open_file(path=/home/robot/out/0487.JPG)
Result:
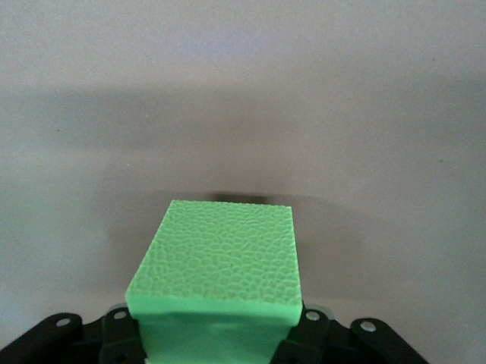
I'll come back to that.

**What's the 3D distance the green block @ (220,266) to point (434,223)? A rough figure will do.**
About 14cm

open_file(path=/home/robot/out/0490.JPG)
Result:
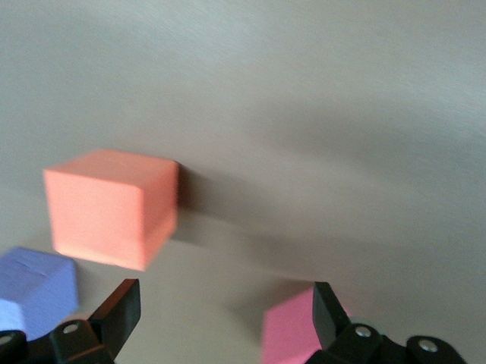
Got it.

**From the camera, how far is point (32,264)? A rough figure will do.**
About 26cm

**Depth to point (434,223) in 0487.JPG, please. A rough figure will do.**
About 17cm

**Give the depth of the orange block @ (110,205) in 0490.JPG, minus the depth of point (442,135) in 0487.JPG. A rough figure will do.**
3cm

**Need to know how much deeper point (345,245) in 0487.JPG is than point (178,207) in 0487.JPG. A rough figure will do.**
About 5cm

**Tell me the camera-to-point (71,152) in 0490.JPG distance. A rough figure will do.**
About 24cm

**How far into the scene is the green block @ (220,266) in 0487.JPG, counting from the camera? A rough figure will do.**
About 11cm

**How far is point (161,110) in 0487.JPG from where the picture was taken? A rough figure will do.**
About 15cm

